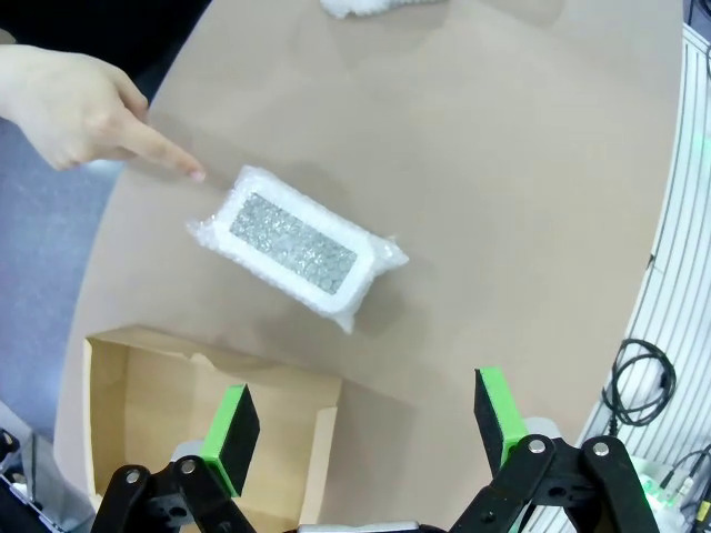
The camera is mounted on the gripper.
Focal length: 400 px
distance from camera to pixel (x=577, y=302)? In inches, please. 15.1 inches
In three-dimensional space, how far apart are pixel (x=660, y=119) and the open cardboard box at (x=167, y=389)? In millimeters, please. 666 millimeters
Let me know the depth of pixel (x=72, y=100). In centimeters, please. 20.4 centimeters
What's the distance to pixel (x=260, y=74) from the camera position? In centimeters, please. 39.2 centimeters
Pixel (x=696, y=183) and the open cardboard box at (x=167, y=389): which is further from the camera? Pixel (x=696, y=183)
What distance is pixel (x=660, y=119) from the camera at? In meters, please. 0.376 meters
